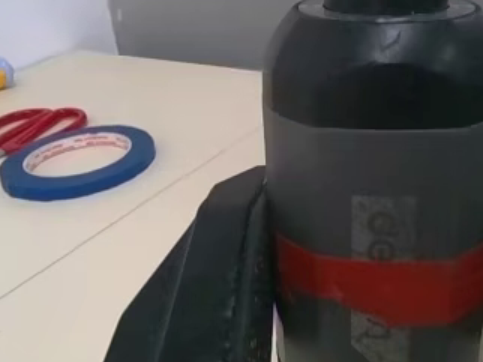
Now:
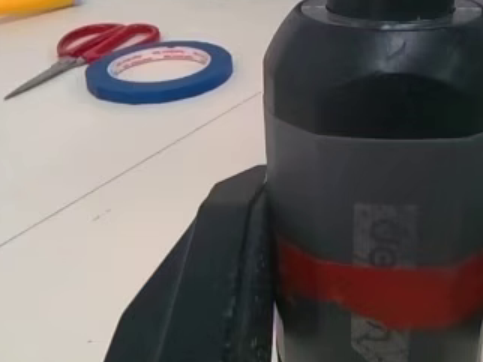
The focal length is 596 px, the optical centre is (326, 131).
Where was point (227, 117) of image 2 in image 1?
[142, 211]
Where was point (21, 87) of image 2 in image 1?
out of view
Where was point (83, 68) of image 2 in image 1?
out of view
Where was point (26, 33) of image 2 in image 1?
out of view
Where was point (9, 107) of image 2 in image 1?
out of view
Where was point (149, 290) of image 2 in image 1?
on the gripper
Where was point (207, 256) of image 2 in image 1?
on the gripper
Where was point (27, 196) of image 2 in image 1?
out of view
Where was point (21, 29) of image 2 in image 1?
out of view
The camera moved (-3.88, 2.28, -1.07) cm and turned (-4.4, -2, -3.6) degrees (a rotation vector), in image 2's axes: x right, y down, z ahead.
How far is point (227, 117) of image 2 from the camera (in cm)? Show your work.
In image 1: (142, 211)
Lens distortion: small
With the camera's turn undone = (142, 211) rotated by (4.4, 2, 3.6) degrees = (163, 153)
Shift in x = 163 - 227 = -64 px
Pixels from centre = 163 - 326 = -163 px
Depth = (focal length * move right - pixels from centre * move ahead) / shift = (596 * (-3.88) - (-163) * (-1.07)) / (-64) = (-2312.48 - 174.41) / (-64) = -2486.89 / (-64) = 38.9 cm
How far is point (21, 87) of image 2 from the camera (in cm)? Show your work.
In image 1: out of view, so can't triangulate
Estimated depth ≈ 43.5 cm
